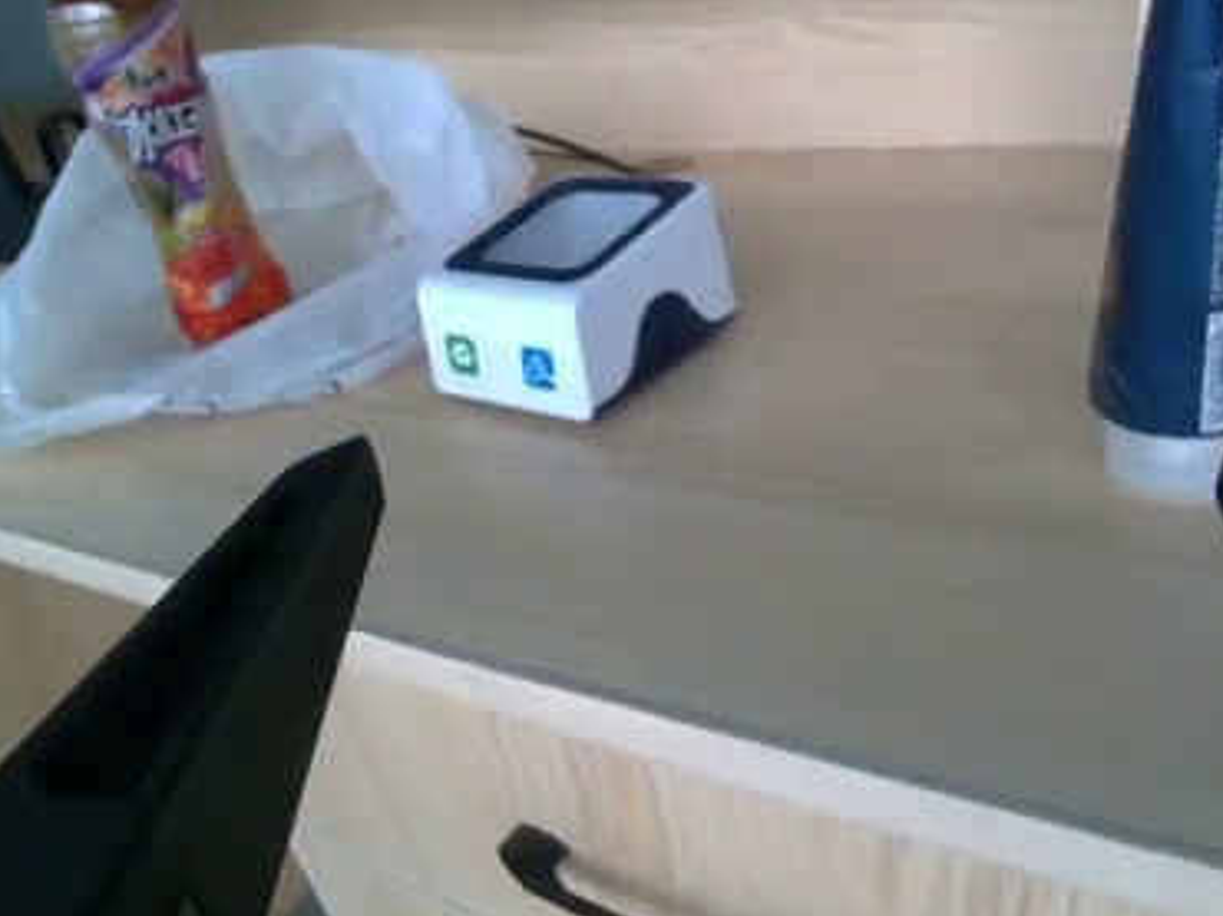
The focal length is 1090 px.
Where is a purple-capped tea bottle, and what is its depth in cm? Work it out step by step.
Pixel: (166, 120)
Opposite edges: (107, 143), (209, 97)
Size in the image = sqrt((209 - 107)^2 + (143 - 97)^2) = 112 px
True size ≈ 5.5 cm
Depth = focal length * true size / size in the image = 1090 * 5.5 / 112 = 53.5 cm
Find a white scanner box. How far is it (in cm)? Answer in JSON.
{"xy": [576, 292], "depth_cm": 42.3}
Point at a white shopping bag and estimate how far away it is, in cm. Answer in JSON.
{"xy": [338, 147], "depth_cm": 68.9}
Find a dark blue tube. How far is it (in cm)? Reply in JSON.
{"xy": [1194, 200], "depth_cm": 27.6}
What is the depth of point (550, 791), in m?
0.35
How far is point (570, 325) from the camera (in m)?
0.42
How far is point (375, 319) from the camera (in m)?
0.53
